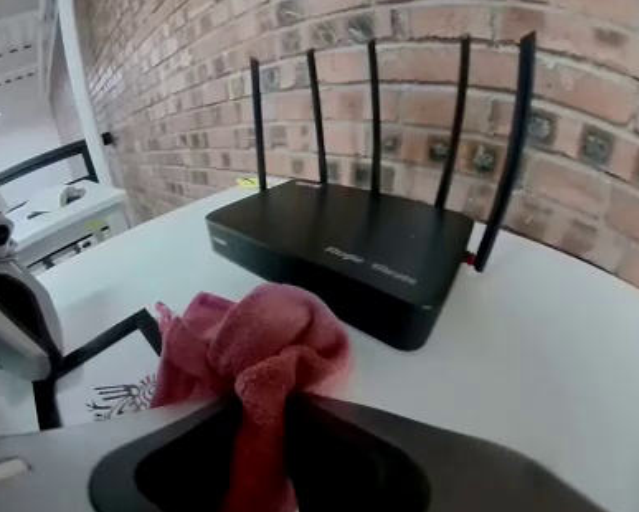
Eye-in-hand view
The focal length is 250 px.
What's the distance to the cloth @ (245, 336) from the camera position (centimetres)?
About 9.9 cm
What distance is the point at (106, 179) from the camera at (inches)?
About 42.5 in
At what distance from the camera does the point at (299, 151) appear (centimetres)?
About 49.4 cm
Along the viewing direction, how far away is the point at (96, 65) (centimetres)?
About 89.1 cm
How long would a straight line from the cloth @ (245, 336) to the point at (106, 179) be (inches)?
About 63.0 in
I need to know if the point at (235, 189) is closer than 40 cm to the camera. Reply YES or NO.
NO
